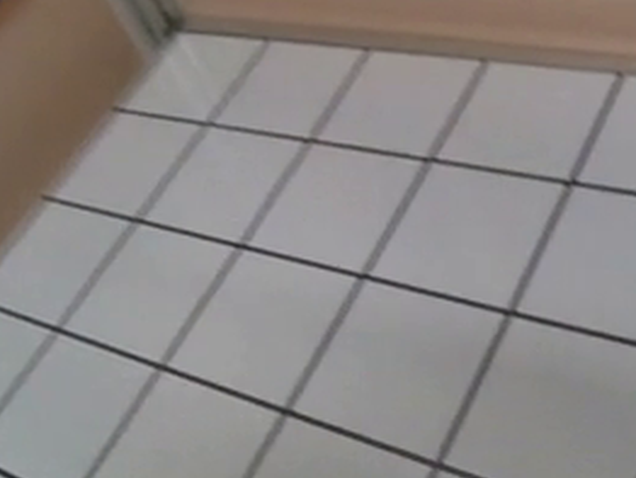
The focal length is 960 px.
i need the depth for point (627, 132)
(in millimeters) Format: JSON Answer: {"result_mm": 603}
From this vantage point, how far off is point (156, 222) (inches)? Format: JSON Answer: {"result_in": 27.8}
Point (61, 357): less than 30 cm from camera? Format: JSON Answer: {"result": false}
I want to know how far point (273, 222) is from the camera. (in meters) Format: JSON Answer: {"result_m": 0.663}
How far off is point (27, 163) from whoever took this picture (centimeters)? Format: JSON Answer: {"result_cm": 81.6}
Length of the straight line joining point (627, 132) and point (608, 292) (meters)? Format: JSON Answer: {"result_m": 0.124}
